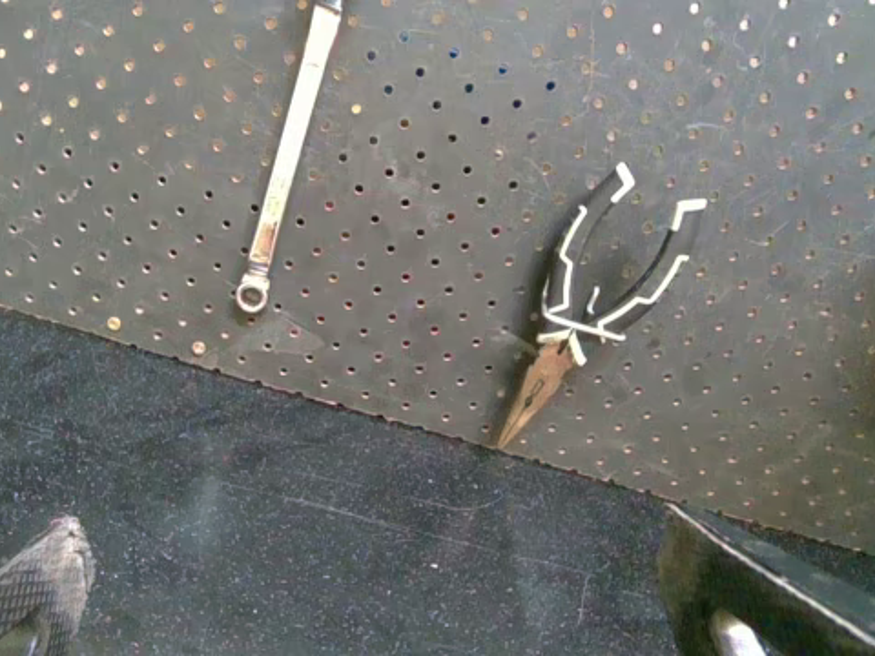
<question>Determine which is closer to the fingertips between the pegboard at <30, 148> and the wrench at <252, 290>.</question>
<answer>the wrench</answer>
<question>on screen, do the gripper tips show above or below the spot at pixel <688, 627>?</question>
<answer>above</answer>
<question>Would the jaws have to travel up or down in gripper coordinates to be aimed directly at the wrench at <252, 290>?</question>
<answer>down</answer>
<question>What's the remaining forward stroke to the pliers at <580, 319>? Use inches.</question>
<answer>9.8 inches</answer>
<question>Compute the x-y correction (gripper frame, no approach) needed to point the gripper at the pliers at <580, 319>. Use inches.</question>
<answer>4.5 inches to the right, 2.9 inches down</answer>
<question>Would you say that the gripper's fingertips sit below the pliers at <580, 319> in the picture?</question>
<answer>yes</answer>
